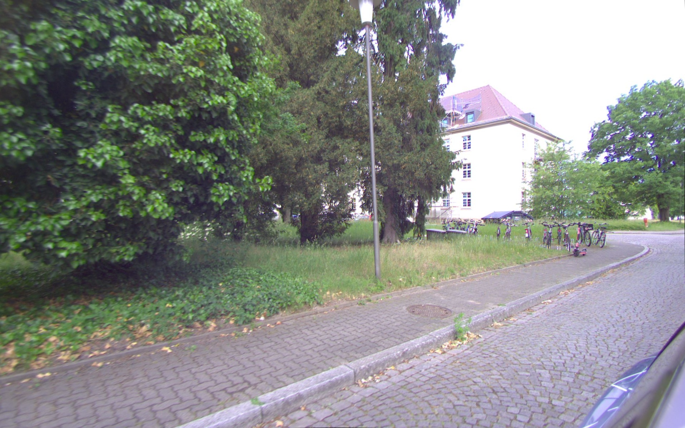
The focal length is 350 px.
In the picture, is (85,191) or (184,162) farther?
(184,162)

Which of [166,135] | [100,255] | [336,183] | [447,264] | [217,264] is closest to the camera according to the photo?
[100,255]

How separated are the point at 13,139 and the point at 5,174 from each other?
0.77m

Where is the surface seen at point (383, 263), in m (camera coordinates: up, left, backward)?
(-1.11, -0.98, -7.63)

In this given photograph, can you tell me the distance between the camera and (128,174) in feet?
12.2

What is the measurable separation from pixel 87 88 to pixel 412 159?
9.21 meters

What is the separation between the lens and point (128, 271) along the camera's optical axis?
6.53 metres

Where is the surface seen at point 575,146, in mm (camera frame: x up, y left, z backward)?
(6130, -23891, -35671)

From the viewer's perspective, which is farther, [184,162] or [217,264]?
[217,264]

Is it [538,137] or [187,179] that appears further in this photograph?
[538,137]

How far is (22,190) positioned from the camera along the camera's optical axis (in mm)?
3639

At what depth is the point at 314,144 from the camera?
11.4 m

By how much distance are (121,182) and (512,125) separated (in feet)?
145

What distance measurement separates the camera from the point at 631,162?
41700 millimetres

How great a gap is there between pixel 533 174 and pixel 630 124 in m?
12.1

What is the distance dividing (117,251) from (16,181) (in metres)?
1.17

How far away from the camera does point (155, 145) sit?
3818mm

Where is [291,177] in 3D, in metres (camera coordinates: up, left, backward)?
(0.91, 1.36, -10.31)

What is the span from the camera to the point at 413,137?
12.2 m

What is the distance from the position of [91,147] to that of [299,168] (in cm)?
644

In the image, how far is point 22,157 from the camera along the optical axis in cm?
342

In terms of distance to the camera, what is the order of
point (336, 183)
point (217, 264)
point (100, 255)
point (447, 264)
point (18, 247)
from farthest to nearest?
point (336, 183), point (447, 264), point (217, 264), point (100, 255), point (18, 247)

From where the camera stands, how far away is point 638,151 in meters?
42.1
